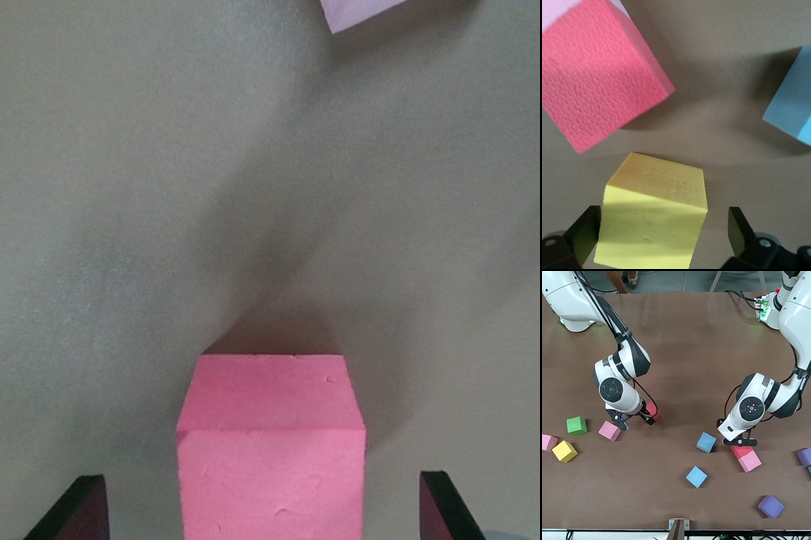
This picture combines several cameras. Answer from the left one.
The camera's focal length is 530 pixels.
**With depth held fixed, what translation aligns the gripper with the deep pink block near [272, 467]?**
Right by 3 millimetres and up by 9 millimetres.

